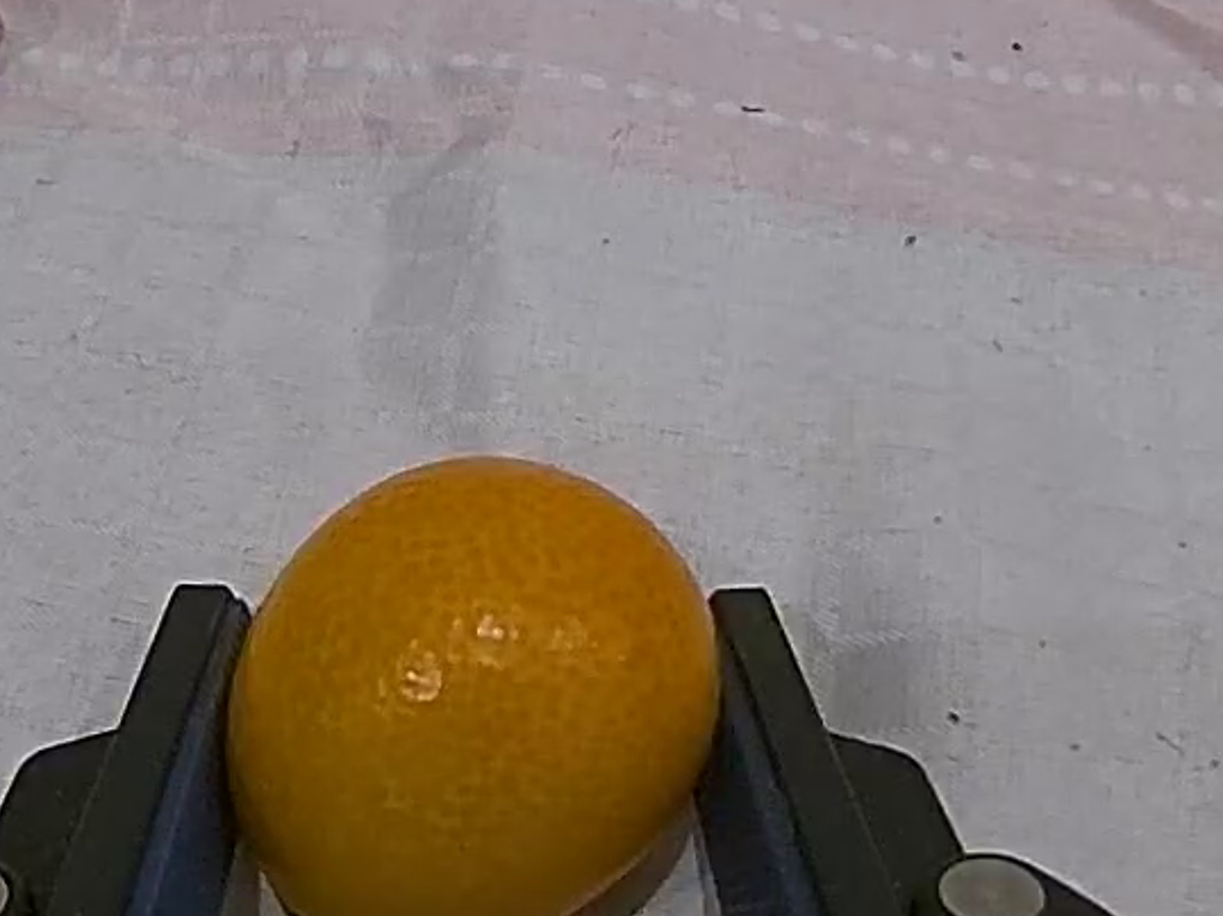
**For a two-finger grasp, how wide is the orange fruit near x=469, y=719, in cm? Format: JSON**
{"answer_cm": 3.9}

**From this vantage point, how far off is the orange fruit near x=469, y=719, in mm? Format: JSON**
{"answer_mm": 93}

